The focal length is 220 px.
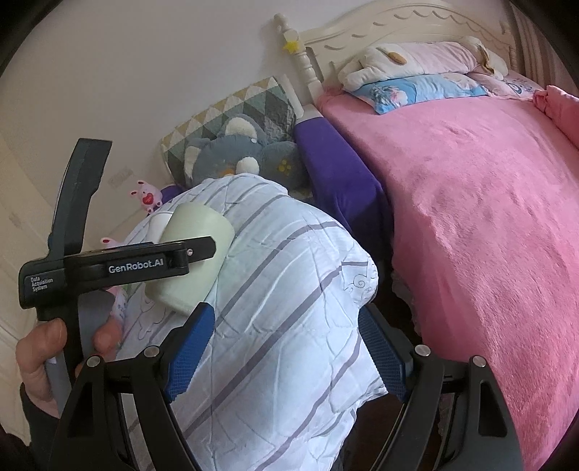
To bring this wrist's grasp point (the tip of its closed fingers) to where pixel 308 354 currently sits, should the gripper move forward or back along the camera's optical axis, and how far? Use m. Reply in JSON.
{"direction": "forward", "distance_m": 0.032}

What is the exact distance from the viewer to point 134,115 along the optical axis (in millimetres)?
872

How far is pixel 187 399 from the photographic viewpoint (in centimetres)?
15.5

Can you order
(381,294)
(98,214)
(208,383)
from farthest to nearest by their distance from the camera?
(98,214), (381,294), (208,383)

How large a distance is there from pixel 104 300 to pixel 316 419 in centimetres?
19.0

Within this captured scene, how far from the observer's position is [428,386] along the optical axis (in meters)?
0.051

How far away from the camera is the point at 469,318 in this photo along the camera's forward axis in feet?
0.770

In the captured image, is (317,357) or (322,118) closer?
(317,357)

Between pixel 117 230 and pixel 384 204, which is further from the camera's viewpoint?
pixel 117 230

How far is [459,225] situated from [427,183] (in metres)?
0.126

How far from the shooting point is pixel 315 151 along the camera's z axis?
0.605 m

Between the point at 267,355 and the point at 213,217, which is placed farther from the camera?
the point at 213,217

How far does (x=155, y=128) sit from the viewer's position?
37.86 inches

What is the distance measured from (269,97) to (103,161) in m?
0.916

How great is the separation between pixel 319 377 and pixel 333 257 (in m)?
0.126

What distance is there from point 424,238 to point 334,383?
12.67 inches

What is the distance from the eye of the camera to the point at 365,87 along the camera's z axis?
0.669 metres

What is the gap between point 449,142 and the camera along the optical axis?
415 millimetres

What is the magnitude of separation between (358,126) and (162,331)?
0.744m

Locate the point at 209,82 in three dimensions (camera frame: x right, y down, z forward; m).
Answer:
(-0.376, -0.827, 0.836)

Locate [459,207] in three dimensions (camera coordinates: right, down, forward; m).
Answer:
(0.328, -0.079, 0.321)

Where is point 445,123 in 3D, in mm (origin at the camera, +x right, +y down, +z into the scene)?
(489, -384, 469)

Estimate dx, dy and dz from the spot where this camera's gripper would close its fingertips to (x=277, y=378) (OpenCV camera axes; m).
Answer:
(-0.007, 0.060, 0.018)

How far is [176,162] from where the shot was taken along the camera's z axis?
94.4 centimetres

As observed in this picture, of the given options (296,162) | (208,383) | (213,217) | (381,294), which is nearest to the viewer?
(208,383)

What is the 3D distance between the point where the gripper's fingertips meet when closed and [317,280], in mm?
75

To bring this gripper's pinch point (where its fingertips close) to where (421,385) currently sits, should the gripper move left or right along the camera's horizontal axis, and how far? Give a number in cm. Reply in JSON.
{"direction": "right", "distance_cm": 4.3}
